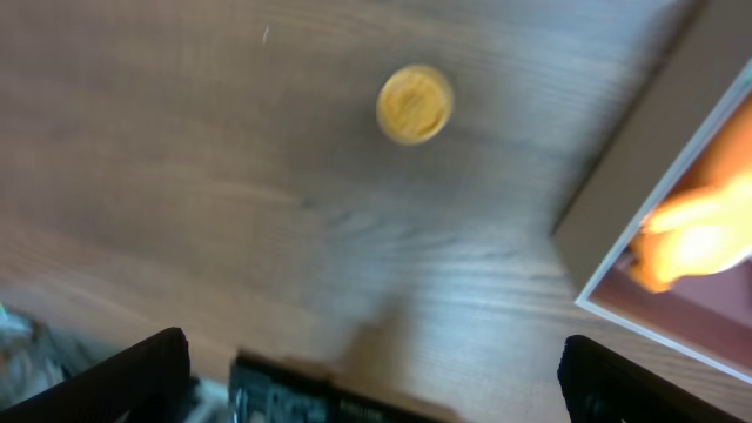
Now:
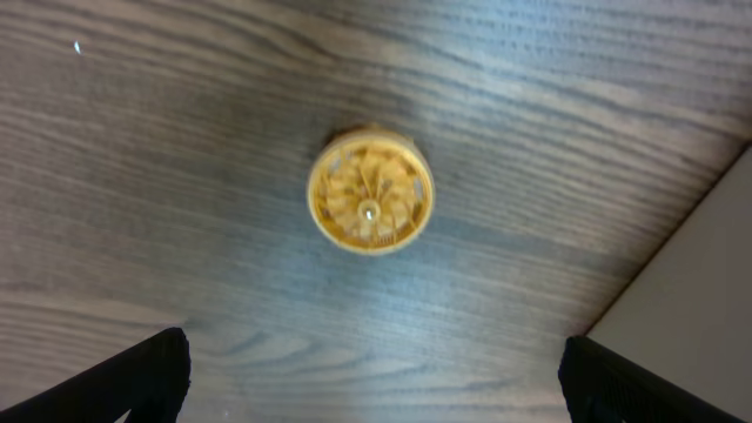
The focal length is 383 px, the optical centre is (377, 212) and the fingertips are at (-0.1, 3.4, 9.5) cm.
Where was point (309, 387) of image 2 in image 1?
[381, 254]
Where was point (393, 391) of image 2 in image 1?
[434, 260]
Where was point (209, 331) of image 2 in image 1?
[317, 210]
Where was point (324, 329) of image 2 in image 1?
[387, 208]
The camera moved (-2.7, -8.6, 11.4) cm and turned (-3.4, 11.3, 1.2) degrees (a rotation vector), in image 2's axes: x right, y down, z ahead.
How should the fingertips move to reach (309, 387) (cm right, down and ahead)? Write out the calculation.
Match in image 1: (381, 254)
Lens distortion: small
With the camera's turn undone = (381, 254) rotated by (3.4, -11.3, -1.2) degrees = (305, 232)
Parallax in y = 232 − 387 = -155 px
Pixels from centre = 232 − 212 = 20 px
Depth = (focal length × move down − pixels from centre × move ahead) / parallax = (383 × (-8.6) − 20 × 11.4) / (-155) = (-3293.8 − 228) / (-155) = -3521.8 / (-155) = 22.7 cm
Right of the camera = (x − centre x) × depth / focal length = (309 − 377) × 22.7 / 383 = -4.0 cm
Down from the camera = (y − centre y) × depth / focal length = (387 − 212) × 22.7 / 383 = 10.4 cm
From the fingertips = (right, down, depth) − fingertips = (-4.0, 10.4, 22.7) − (-0.1, 3.4, 9.5) = (-3.9, 7.0, 13.2) cm
Between the fingers? no
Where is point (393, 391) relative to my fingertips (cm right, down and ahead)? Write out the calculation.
Match in image 1: (434, 260)
Lens distortion: small
With the camera's turn undone = (434, 260) rotated by (3.4, -11.3, -1.2) degrees = (359, 236)
Parallax in y = 236 − 391 = -155 px
Pixels from centre = 236 − 212 = 24 px
Depth = (focal length × move down − pixels from centre × move ahead) / parallax = (383 × (-8.6) − 24 × 11.4) / (-155) = (-3293.8 − 273.6) / (-155) = -3567.4 / (-155) = 23.0 cm
Right of the camera = (x − centre x) × depth / focal length = (393 − 377) × 23.0 / 383 = 1.0 cm
Down from the camera = (y − centre y) × depth / focal length = (391 − 212) × 23.0 / 383 = 10.7 cm
From the fingertips = (right, down, depth) − fingertips = (1.0, 10.7, 23.0) − (-0.1, 3.4, 9.5) = (1.1, 7.3, 13.5) cm
Between the fingers? no
